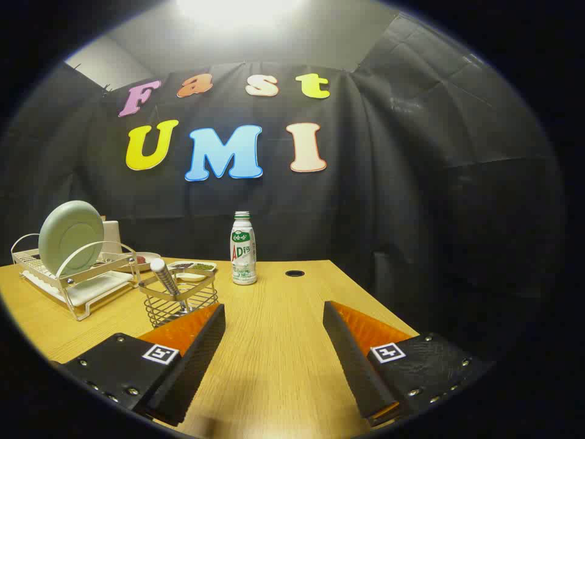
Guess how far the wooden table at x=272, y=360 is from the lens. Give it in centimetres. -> Roughly 17 centimeters.
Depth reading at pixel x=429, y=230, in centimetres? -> The camera is 59 centimeters from pixel x=429, y=230.
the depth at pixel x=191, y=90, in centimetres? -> Looks like 81 centimeters.
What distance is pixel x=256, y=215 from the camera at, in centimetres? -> 84 centimeters or so.
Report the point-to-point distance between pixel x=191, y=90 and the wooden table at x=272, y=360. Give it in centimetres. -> They're about 135 centimeters apart.
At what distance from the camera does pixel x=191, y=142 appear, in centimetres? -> Approximately 81 centimeters.
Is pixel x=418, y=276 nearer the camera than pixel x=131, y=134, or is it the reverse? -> Pixel x=418, y=276 is nearer.
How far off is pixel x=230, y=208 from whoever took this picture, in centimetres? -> 83 centimeters, roughly.
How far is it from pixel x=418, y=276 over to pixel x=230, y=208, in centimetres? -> The distance is about 82 centimeters.
